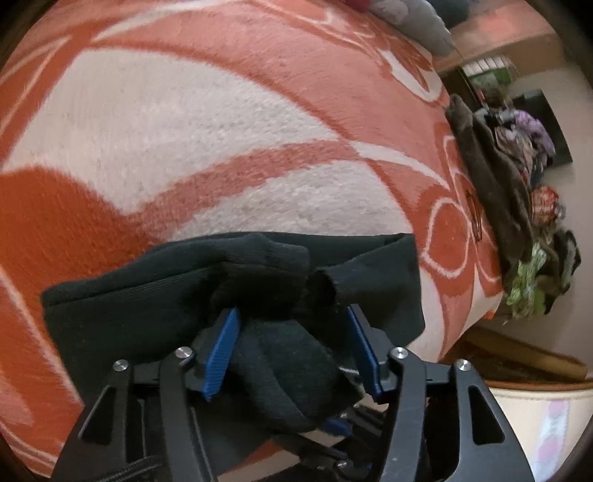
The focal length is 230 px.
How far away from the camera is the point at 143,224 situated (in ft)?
0.469

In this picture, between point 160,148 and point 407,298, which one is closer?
point 160,148

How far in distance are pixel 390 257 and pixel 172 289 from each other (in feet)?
0.588

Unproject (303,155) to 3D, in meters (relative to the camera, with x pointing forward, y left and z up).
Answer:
(0.221, -0.011, 0.096)

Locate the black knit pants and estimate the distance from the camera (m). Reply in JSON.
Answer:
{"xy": [237, 297], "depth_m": 0.123}

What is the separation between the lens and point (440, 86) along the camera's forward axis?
1.934 feet

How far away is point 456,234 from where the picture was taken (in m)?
0.382

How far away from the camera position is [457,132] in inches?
19.00

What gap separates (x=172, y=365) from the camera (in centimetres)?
6.6

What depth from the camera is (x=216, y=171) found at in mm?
175

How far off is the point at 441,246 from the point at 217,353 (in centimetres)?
38.7

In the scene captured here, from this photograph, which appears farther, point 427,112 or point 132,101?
point 427,112

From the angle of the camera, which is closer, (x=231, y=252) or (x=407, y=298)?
(x=231, y=252)

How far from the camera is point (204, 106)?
173 mm

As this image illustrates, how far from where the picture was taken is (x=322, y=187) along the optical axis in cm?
22.7

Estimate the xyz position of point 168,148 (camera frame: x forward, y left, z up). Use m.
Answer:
(0.156, 0.103, 0.084)

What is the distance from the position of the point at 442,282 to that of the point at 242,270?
0.350 m
